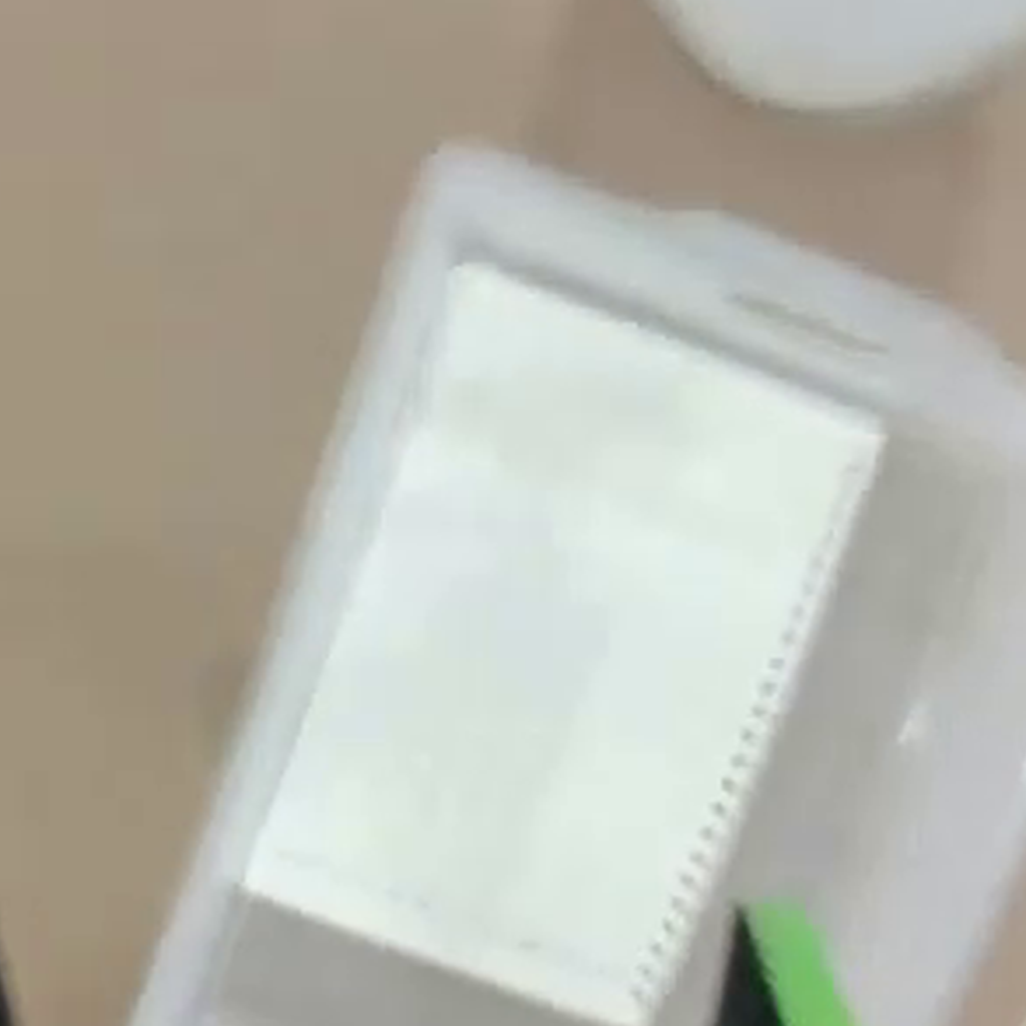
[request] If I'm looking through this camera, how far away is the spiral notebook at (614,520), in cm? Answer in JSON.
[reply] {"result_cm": 38.6}
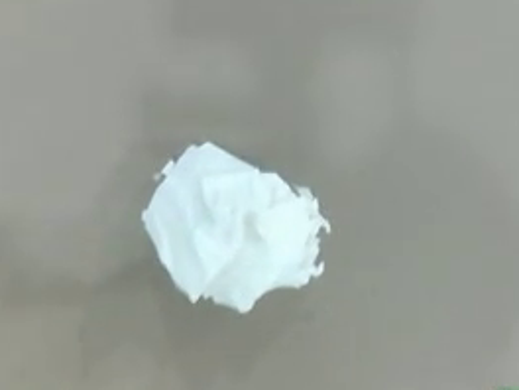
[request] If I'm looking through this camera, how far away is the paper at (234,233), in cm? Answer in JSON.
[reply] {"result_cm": 19.9}
